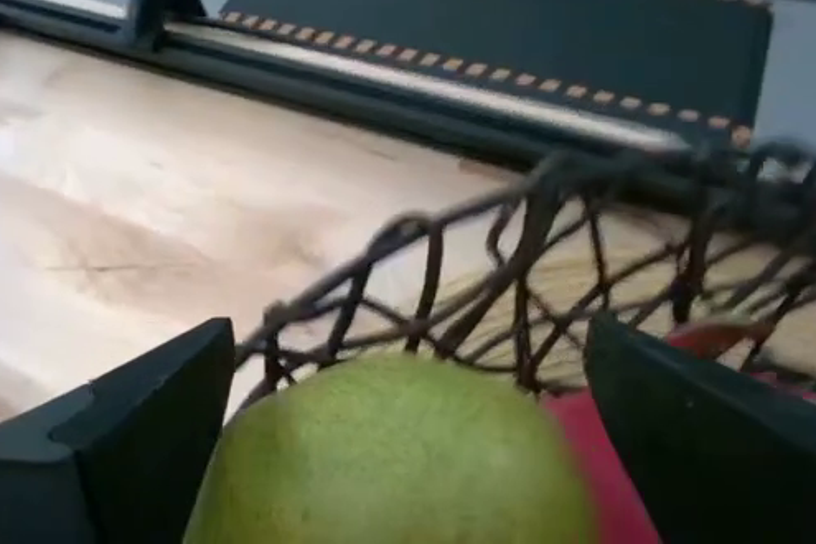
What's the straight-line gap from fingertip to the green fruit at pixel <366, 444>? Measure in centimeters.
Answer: 2.5 centimeters
